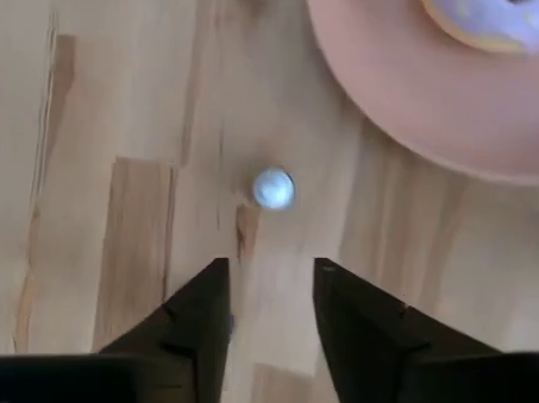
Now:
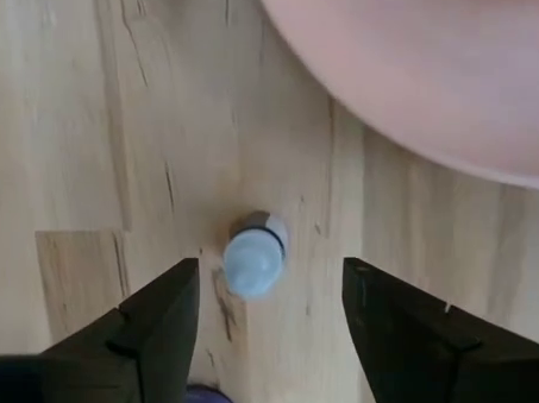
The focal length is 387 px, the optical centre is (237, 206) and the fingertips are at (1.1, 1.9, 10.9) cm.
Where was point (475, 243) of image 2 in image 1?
[426, 216]
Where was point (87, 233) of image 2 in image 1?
[153, 163]
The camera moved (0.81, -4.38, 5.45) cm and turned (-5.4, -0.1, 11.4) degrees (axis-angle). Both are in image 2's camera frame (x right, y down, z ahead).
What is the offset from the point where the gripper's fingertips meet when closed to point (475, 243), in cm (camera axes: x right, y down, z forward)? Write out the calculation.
Match in image 1: (426, 216)
Lens distortion: small
Corrected for the turn = (426, 216) rotated by (5.4, 0.1, -11.4) degrees = (423, 142)
Parallax in y = 142 - 243 = -101 px
Pixels from centre = 142 - 206 = -64 px
Depth = (focal length * move down - pixels from centre * move ahead) / parallax = (387 * (-4.38) - (-64) * 5.45) / (-101) = (-1695.06 - (-348.8)) / (-101) = -1346.26 / (-101) = 13.3 cm
Right of the camera = (x - centre x) * depth / focal length = (475 - 237) * 13.3 / 387 = 8.2 cm
Down from the camera = (y - centre y) * depth / focal length = (243 - 206) * 13.3 / 387 = 1.3 cm
From the fingertips = (right, down, depth) - fingertips = (8.2, 1.3, 13.3) - (1.1, 1.9, 10.9) = (7.1, -0.6, 2.4) cm
Between the fingers? no
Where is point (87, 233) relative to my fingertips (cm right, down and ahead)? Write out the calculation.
Match in image 1: (153, 163)
Lens distortion: small
Corrected for the turn = (153, 163) rotated by (5.4, 0.1, -11.4) degrees = (142, 144)
Parallax in y = 144 - 233 = -89 px
Pixels from centre = 144 - 206 = -62 px
Depth = (focal length * move down - pixels from centre * move ahead) / parallax = (387 * (-4.38) - (-62) * 5.45) / (-89) = (-1695.06 - (-337.9)) / (-89) = -1357.16 / (-89) = 15.2 cm
Right of the camera = (x - centre x) * depth / focal length = (87 - 237) * 15.2 / 387 = -5.9 cm
Down from the camera = (y - centre y) * depth / focal length = (233 - 206) * 15.2 / 387 = 1.1 cm
From the fingertips = (right, down, depth) - fingertips = (-5.9, 1.1, 15.2) - (1.1, 1.9, 10.9) = (-7.0, -0.8, 4.3) cm
Between the fingers? no
